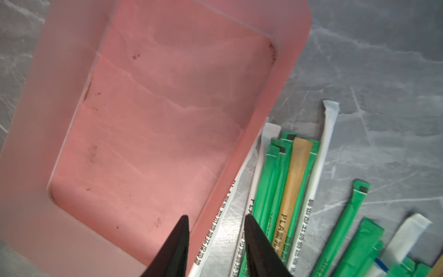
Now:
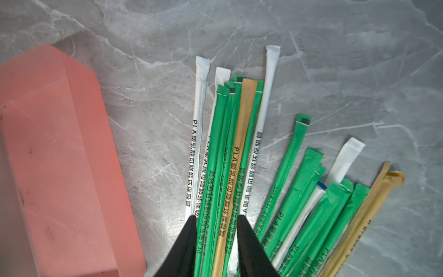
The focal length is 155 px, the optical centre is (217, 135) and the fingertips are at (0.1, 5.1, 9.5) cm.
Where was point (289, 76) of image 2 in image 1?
[347, 136]
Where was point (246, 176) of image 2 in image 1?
[294, 247]
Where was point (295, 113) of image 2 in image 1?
[352, 179]
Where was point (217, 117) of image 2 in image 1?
[264, 180]
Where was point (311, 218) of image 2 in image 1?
out of view
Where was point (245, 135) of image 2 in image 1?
[294, 202]
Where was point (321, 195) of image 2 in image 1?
[379, 276]
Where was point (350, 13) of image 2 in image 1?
[422, 74]
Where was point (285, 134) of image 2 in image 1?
[338, 201]
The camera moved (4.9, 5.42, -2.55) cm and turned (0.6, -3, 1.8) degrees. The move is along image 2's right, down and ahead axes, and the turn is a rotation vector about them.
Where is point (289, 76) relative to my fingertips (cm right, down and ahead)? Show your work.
Match in image 1: (347, 136)
Lens distortion: small
Corrected for the turn = (347, 136) rotated by (-0.6, 3, -1.8) degrees = (361, 133)
Parallax in x = 361 - 289 = 72 px
Pixels from centre = 361 - 217 = 144 px
Depth = (focal length * move right - pixels from centre * move ahead) / parallax = (155 * 4.9 - 144 * (-2.55)) / 72 = (759.5 - (-367.2)) / 72 = 1126.7 / 72 = 15.6 cm
Right of the camera ≈ 7.3 cm
Down from the camera ≈ -5.6 cm
From the fingertips = (right, down, depth) - fingertips = (7.3, -5.6, 15.6) - (0.1, 5.1, 9.5) = (7.2, -10.7, 6.1) cm
Between the fingers? no
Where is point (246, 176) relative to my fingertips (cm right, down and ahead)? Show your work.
Match in image 1: (294, 247)
Lens distortion: small
Corrected for the turn = (294, 247) rotated by (-0.6, 3, -1.8) degrees = (309, 250)
Parallax in y = 250 - 176 = 74 px
Pixels from centre = 250 - 135 = 115 px
Depth = (focal length * move down - pixels from centre * move ahead) / parallax = (155 * 5.42 - 115 * (-2.55)) / 74 = (840.1 - (-293.25)) / 74 = 1133.35 / 74 = 15.3 cm
Right of the camera ≈ 2.9 cm
Down from the camera ≈ 3.7 cm
From the fingertips = (right, down, depth) - fingertips = (2.9, 3.7, 15.3) - (0.1, 5.1, 9.5) = (2.8, -1.4, 5.8) cm
Between the fingers? no
